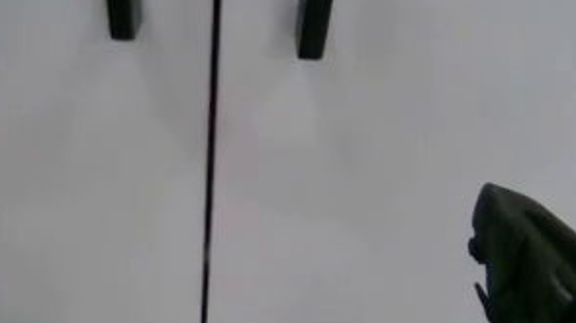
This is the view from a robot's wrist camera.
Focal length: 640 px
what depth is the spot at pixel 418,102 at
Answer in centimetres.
32.6 cm

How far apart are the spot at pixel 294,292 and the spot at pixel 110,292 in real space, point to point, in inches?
4.8 in

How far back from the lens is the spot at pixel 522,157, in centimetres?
34.9 cm

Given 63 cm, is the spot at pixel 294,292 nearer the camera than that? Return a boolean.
true

